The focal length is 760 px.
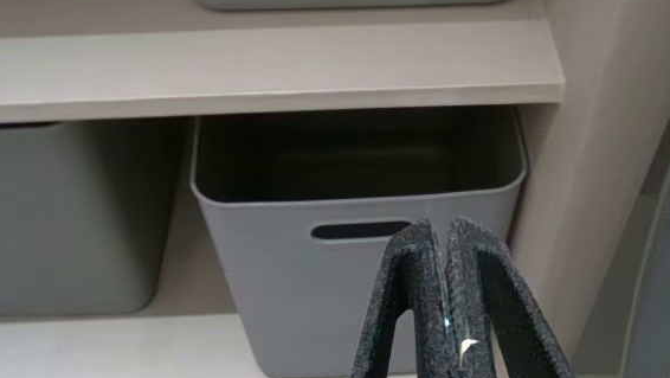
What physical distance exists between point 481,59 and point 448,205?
116mm

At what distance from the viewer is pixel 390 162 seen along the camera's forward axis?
792 millimetres

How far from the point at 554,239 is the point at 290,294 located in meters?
0.235

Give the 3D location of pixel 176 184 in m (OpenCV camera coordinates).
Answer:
(-0.179, -0.004, 0.896)

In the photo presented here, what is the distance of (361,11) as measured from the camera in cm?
51.4

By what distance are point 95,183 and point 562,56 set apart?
1.335 feet

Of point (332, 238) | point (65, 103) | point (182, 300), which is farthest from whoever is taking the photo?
point (182, 300)

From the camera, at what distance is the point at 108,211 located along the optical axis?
70.2 cm

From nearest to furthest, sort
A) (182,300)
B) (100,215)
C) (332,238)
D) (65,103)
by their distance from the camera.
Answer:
(65,103)
(332,238)
(100,215)
(182,300)

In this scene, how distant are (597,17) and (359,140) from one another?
0.421 m

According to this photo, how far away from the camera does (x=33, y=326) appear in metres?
0.812

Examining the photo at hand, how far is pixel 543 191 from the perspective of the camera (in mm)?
513

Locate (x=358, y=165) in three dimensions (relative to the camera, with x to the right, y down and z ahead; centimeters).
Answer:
(2.5, -2.3, 79.4)

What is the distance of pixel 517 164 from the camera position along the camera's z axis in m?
0.556

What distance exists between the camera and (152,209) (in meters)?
0.803

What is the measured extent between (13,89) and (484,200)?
1.030ft

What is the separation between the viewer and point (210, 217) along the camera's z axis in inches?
22.16

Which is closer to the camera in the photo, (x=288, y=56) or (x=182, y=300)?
(x=288, y=56)

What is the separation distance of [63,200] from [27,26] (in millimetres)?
193

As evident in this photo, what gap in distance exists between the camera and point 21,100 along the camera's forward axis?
0.477 metres

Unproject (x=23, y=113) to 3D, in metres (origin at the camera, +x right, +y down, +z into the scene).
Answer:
(-0.187, -0.044, 0.480)

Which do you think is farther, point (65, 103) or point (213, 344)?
point (213, 344)
